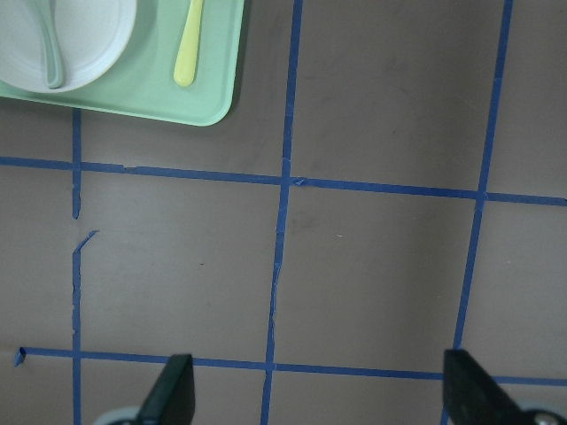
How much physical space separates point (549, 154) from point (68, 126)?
22.30 inches

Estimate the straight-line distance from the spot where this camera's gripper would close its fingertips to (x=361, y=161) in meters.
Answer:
0.357

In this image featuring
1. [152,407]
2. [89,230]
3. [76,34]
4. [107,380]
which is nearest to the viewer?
[152,407]

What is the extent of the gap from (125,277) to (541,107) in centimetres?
53.8

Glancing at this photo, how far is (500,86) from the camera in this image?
47.4 centimetres

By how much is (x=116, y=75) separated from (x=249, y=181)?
0.190 meters

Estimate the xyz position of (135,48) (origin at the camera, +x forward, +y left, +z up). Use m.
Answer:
(0.458, 0.167, 0.185)

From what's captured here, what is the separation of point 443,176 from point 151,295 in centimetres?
38.5

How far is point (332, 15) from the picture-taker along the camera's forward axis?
0.457m

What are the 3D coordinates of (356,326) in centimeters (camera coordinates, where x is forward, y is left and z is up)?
(52.4, -9.2, -14.3)

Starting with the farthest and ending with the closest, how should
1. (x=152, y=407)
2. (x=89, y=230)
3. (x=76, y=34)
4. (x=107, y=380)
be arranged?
(x=107, y=380), (x=89, y=230), (x=76, y=34), (x=152, y=407)

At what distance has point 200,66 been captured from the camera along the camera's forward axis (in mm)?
462

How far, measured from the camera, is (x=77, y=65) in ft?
1.505

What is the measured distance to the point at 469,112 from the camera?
479 millimetres

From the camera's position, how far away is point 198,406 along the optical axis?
1.772 ft

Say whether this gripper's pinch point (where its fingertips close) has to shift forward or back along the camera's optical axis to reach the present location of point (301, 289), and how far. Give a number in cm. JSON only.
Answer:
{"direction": "forward", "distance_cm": 35.3}

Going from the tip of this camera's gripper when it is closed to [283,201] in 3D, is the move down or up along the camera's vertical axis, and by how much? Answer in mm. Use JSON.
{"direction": "up", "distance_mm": 73}

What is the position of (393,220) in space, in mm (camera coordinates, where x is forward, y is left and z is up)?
(500, -133, -9)

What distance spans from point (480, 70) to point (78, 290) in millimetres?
547

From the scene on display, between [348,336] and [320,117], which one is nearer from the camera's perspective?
[320,117]

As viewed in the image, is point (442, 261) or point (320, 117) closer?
point (320, 117)

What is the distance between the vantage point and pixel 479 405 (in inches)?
4.64

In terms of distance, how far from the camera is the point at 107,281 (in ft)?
1.662

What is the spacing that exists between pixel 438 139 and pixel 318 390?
35.2 cm

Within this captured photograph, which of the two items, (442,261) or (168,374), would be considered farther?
(442,261)

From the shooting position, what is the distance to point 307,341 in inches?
20.72

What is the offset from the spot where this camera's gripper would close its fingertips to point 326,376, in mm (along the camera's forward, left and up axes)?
(375, -42, -155)
